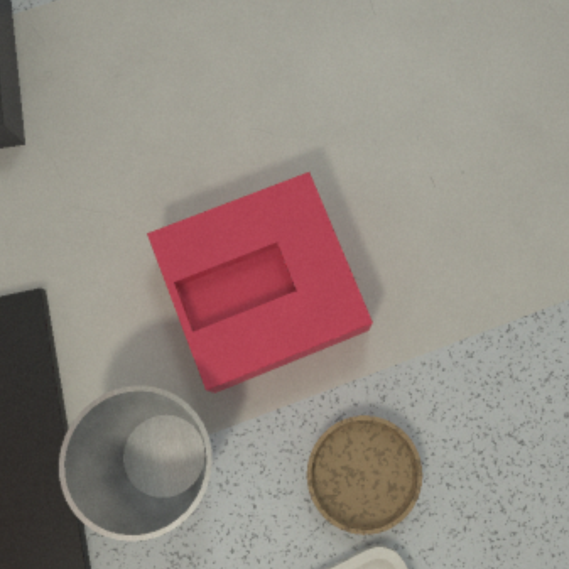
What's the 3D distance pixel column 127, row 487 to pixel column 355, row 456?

Approximately 15 centimetres.

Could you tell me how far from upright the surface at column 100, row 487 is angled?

Approximately 10 degrees.

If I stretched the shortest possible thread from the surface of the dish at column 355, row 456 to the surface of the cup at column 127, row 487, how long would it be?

Approximately 6 centimetres.

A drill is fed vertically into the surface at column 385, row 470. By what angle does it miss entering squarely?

Approximately 0 degrees.

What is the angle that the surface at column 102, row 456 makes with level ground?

Approximately 80 degrees.

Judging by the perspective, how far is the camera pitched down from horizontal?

Approximately 79 degrees.

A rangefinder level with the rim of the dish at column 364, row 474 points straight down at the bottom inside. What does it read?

Approximately 1 centimetre.

